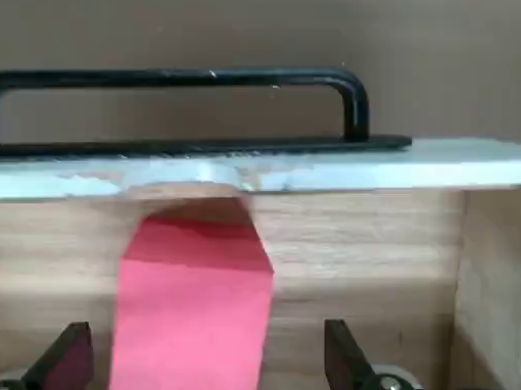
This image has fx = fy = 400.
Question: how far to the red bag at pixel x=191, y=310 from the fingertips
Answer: about 0.6 in

